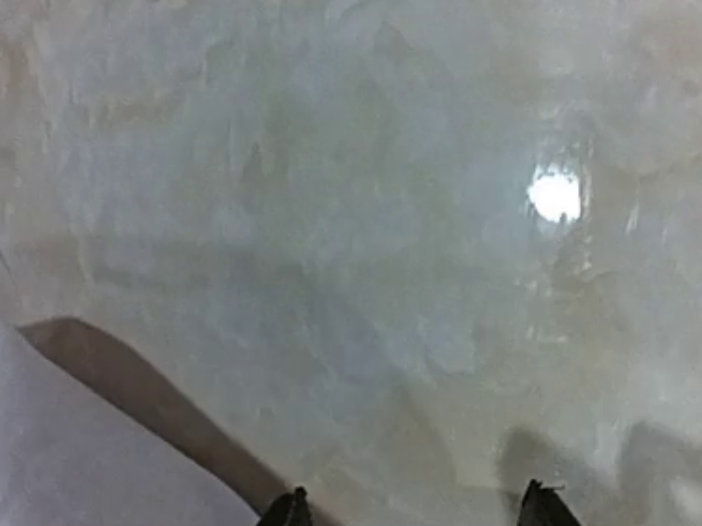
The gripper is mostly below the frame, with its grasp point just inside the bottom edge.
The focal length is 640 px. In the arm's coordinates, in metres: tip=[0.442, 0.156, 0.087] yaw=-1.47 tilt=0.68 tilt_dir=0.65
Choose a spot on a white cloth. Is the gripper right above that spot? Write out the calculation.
White cloth: at (60, 521)
Where the gripper would land: (524, 419)
Error right in the image ~ -0.145 m
Error up in the image ~ -0.045 m
Image right, in the arm's axes = (cos(yaw), sin(yaw)) = (cos(-1.47), sin(-1.47)) = (0.101, -0.995)
Image up, in the arm's axes = (-sin(yaw), cos(yaw)) = (0.995, 0.101)
Move = error right * image right + error up * image up = -0.145 * (0.101, -0.995) + (-0.045) * (0.995, 0.101) = (-0.059, 0.140) m
Goal = tip + move = (0.442, 0.156) + (-0.059, 0.140) = (0.383, 0.296) m
Length of the move = sqrt((-0.059)**2 + 0.140**2) = 0.152 m
Lined up (within 0.02 m)? 0.152 >= 0.02, so no
